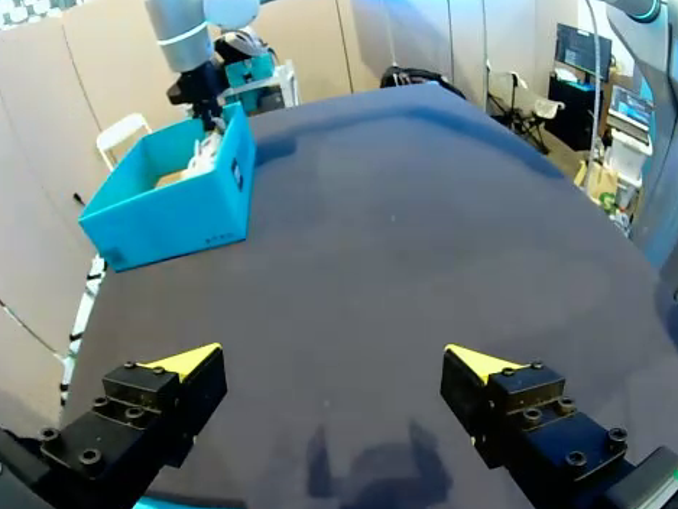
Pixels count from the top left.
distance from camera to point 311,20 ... 69 inches.
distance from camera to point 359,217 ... 20 inches.
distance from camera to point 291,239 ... 19 inches.
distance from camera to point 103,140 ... 67 inches.
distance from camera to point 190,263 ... 19 inches.
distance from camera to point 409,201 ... 20 inches.
